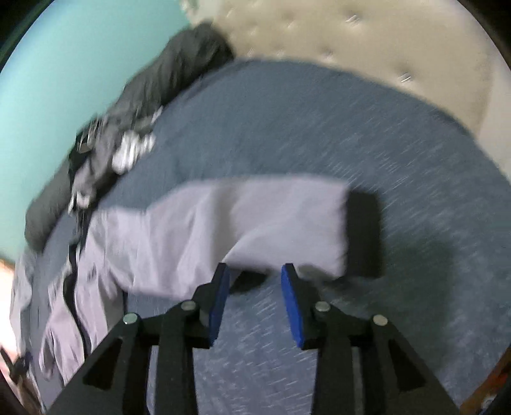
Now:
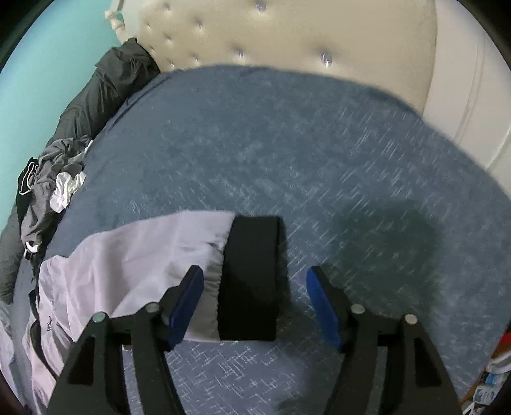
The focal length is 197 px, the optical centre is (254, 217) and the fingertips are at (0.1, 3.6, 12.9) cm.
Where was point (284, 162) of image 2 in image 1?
[379, 155]
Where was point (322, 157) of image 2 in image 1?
[408, 156]
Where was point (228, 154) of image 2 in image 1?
[331, 139]
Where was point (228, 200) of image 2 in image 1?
[335, 175]
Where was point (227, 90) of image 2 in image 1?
[320, 85]
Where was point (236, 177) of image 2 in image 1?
[341, 159]
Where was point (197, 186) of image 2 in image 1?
[302, 159]
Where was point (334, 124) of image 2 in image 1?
[415, 133]
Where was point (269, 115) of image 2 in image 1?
[365, 114]
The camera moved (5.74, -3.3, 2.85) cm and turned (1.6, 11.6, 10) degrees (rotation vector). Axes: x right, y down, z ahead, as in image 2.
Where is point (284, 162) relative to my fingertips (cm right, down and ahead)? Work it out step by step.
Same point in image 1: (379, 155)
Lens distortion: too large to triangulate
Depth ≈ 16.9 cm
Right of the camera ≈ 2.7 cm
Down from the camera ≈ -4.9 cm
Offset = (right, down, depth) − fingertips = (2.7, -4.9, 16.9) − (0.1, 3.6, 12.9) = (2.6, -8.5, 4.0) cm
Between the fingers? no
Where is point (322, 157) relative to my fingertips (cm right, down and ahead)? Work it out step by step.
Same point in image 1: (408, 156)
Lens distortion: too large to triangulate
Depth ≈ 15.9 cm
Right of the camera ≈ 5.9 cm
Down from the camera ≈ -5.2 cm
Offset = (right, down, depth) − fingertips = (5.9, -5.2, 15.9) − (0.1, 3.6, 12.9) = (5.8, -8.8, 3.0) cm
Between the fingers? no
